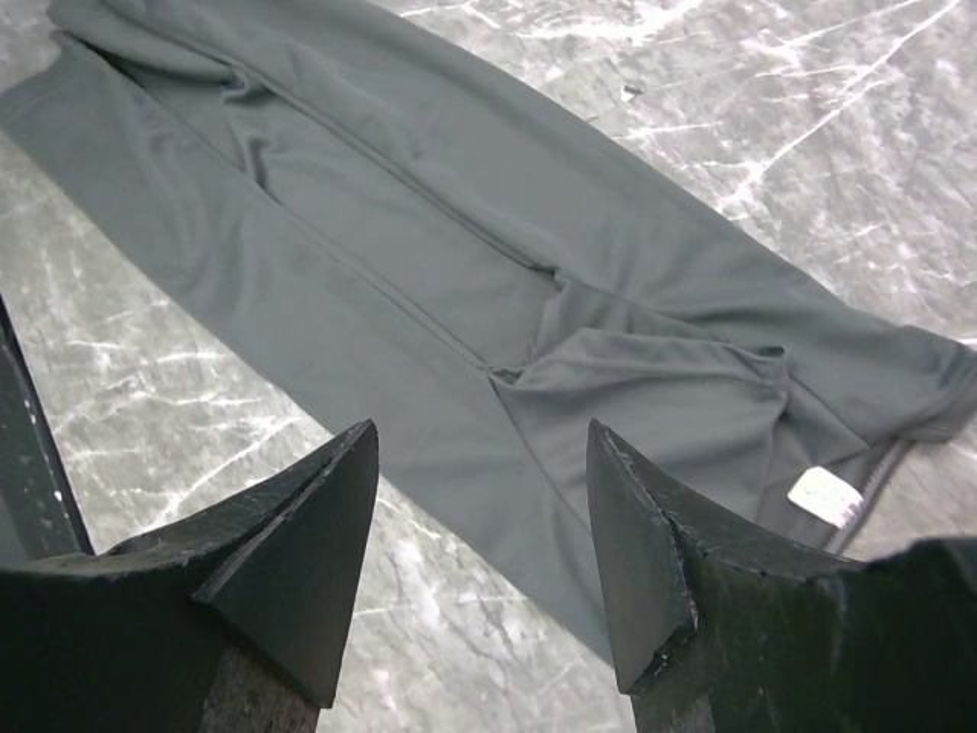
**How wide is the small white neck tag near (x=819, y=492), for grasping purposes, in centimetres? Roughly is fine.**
Roughly 2 cm.

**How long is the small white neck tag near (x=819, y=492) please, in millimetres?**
32 mm end to end.

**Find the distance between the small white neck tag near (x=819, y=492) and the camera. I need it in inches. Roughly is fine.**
Looks like 12 in.

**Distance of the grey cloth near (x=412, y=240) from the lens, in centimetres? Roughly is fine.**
I'd estimate 36 cm.

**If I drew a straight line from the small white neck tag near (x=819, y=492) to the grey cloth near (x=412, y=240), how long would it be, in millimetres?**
About 265 mm.

